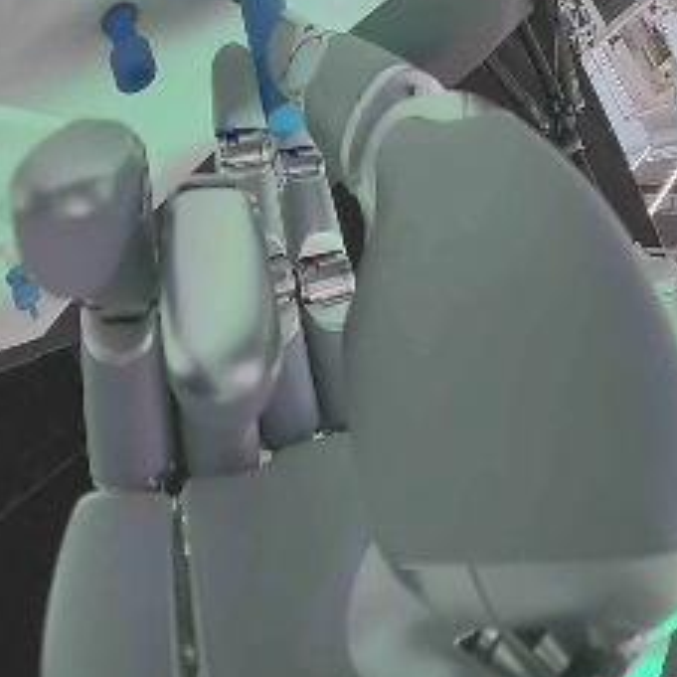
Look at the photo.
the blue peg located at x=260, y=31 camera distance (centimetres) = 11.5
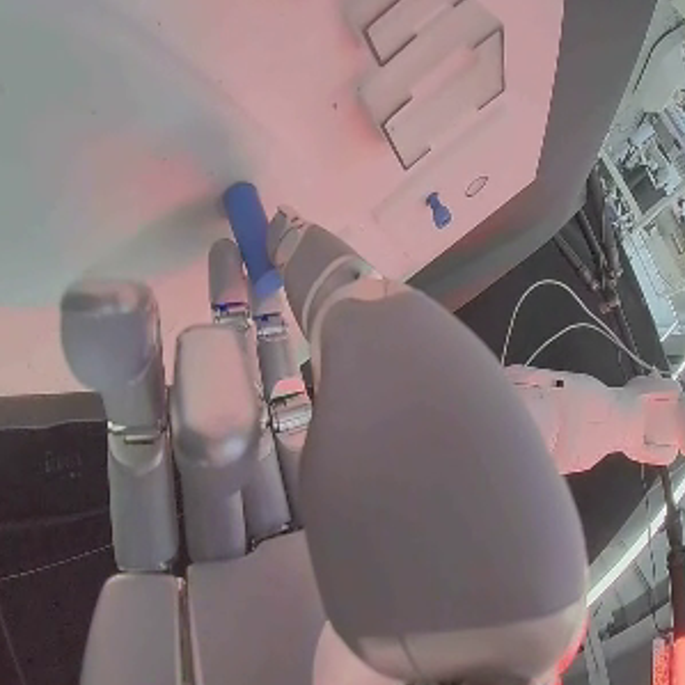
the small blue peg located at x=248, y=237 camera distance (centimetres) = 12.1
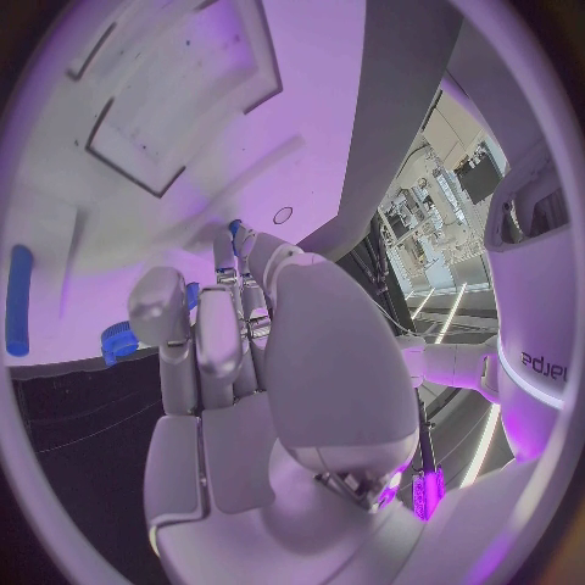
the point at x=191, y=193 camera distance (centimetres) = 8.4
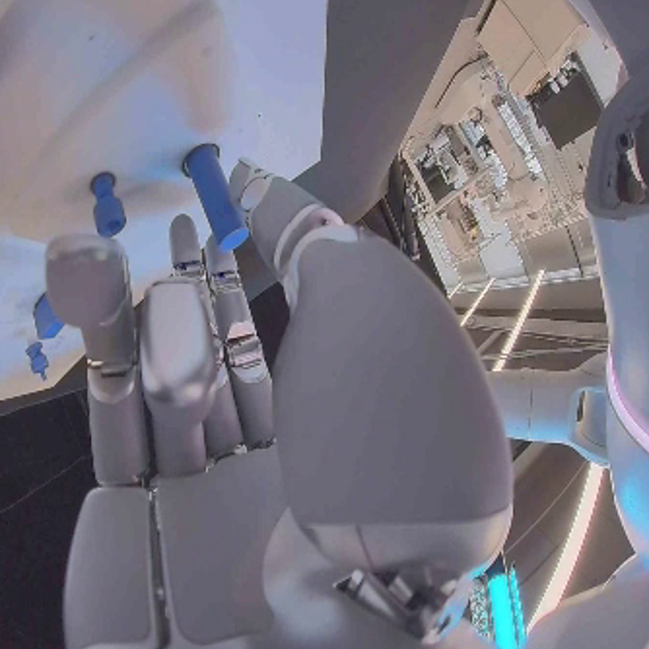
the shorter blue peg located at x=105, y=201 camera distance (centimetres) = 7.5
